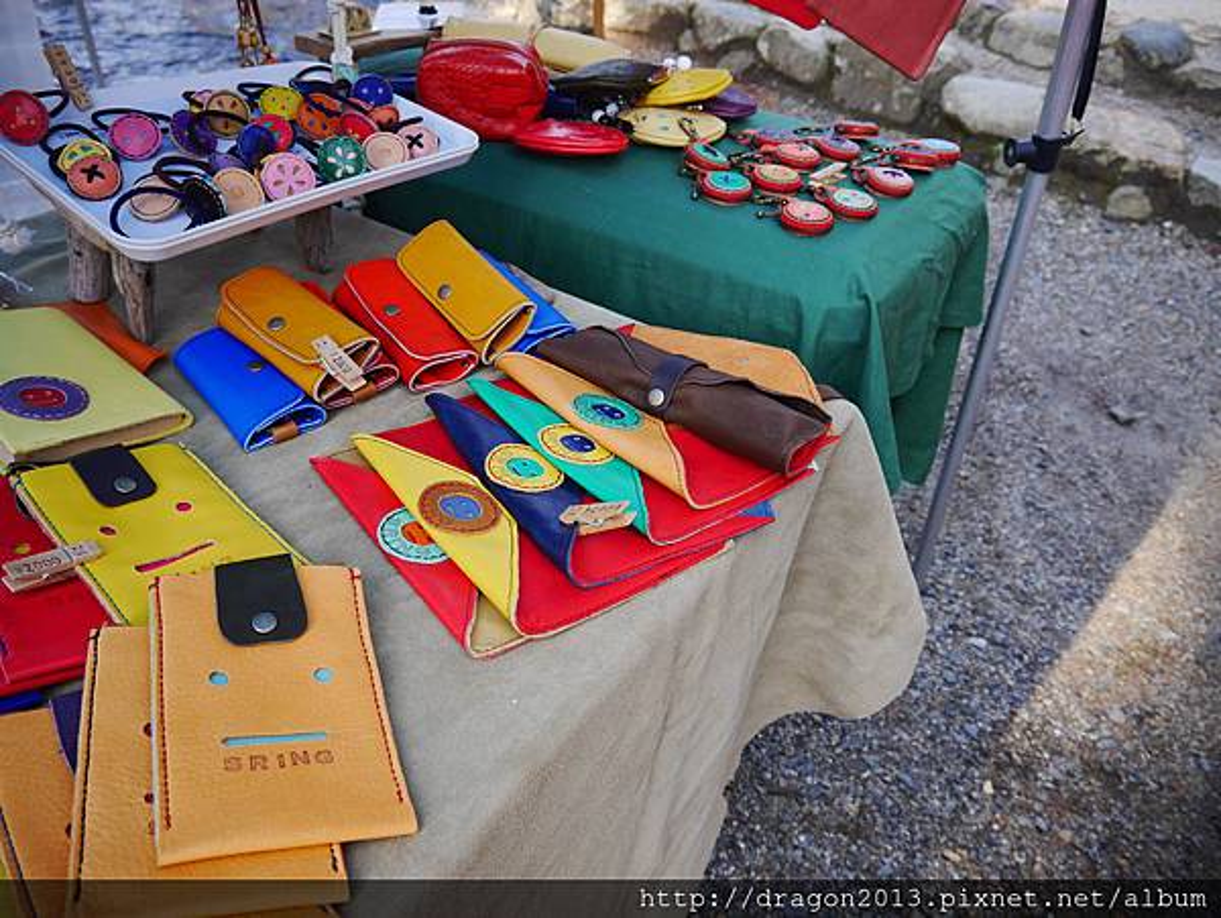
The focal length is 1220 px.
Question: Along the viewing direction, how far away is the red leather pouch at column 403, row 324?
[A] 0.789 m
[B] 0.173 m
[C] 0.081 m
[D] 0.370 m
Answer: [A]

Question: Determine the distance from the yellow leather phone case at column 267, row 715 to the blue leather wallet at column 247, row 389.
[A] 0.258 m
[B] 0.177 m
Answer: [A]

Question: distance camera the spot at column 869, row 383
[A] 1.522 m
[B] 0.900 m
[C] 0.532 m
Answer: [B]

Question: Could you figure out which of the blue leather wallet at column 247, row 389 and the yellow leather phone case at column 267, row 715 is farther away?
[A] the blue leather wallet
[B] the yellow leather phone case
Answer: [A]

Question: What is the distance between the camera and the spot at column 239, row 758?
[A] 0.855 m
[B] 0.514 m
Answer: [B]

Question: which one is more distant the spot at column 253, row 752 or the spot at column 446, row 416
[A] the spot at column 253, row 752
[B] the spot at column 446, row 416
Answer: [B]

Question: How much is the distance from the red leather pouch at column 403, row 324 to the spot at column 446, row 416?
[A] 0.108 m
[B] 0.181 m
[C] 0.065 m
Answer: [A]

